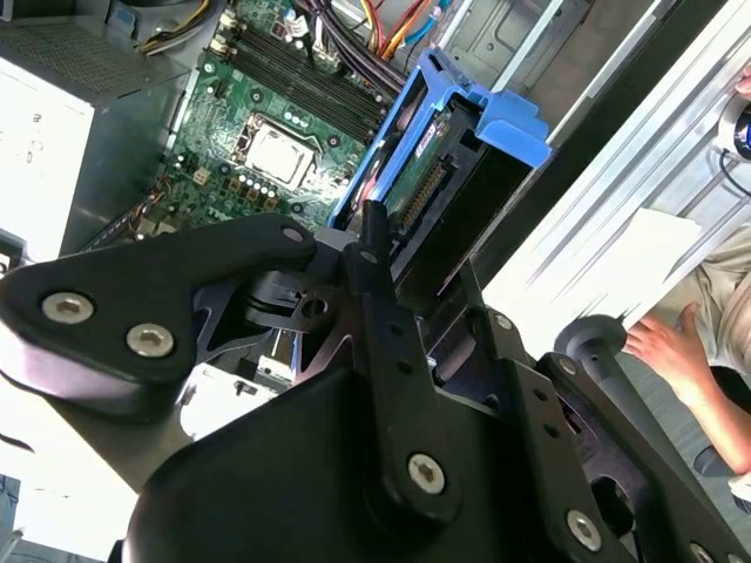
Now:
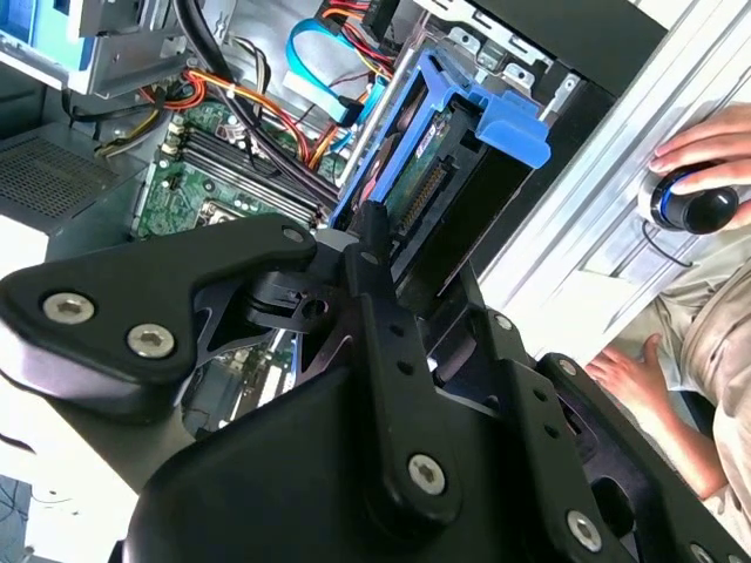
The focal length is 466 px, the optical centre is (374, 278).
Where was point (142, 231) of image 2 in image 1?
[178, 149]
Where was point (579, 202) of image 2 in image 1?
[654, 129]
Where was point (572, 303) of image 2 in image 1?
[634, 246]
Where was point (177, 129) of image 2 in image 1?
[230, 22]
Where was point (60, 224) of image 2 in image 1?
[105, 101]
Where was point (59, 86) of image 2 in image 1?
out of view
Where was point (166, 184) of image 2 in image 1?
[210, 91]
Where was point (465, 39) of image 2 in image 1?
out of view
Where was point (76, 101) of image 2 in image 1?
out of view
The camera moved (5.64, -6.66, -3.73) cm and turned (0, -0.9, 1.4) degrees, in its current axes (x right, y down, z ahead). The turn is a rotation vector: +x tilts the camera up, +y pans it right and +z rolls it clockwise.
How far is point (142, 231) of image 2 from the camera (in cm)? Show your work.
Same point in image 1: (178, 149)
Lens distortion: small
Without the rotation = (178, 149) rotated by (0, 0.9, -1.4) degrees = (183, 155)
Parallax in y = 155 − 231 = -76 px
Pixels from centre = 155 − 278 = -123 px
Depth = (focal length × move down − pixels from centre × move ahead) ÷ parallax = (466 × (-6.66) − (-123) × (-3.73)) ÷ (-76) = (-3103.56 − 458.79) ÷ (-76) = -3562.35 ÷ (-76) = 46.9 cm
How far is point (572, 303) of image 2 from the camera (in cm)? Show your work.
Same point in image 1: (634, 246)
Lens distortion: small
Without the rotation = (634, 246) rotated by (0, 0.9, -1.4) degrees = (643, 239)
Parallax in x = 643 − 572 = 71 px
Pixels from centre = 643 − 374 = 269 px
Depth = (focal length × move right − pixels from centre × move ahead) ÷ parallax = (466 × 5.64 − 269 × (-3.73)) ÷ 71 = (2628.24 − (-1003.37)) ÷ 71 = 3631.61 ÷ 71 = 51.1 cm
